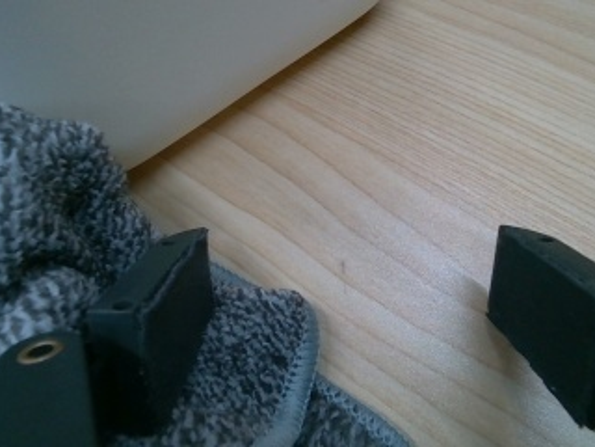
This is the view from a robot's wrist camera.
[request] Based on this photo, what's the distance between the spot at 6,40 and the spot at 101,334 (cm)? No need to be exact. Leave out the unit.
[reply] 7
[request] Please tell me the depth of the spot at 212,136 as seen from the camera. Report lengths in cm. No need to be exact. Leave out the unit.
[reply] 15
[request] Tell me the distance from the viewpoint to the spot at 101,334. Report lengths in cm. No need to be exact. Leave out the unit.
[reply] 6
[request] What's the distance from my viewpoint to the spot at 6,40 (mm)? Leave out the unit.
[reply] 84
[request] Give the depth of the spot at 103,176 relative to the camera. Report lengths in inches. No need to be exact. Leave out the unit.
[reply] 4
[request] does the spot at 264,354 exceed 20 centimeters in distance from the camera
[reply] no
